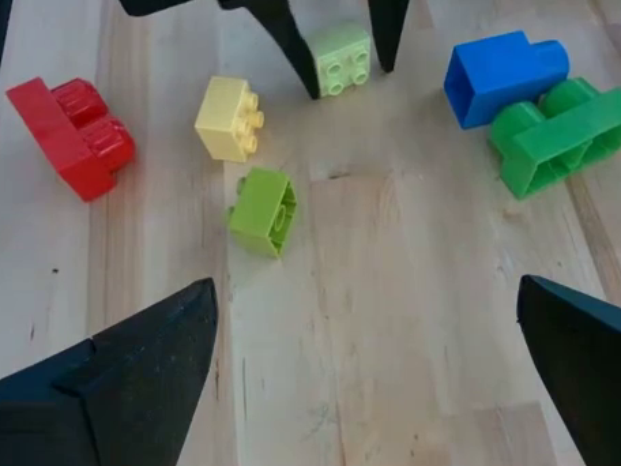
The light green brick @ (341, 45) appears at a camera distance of 23 cm.
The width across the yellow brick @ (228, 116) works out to 3 cm.
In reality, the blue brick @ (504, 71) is 4 cm wide.
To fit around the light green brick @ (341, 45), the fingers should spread 3 cm.
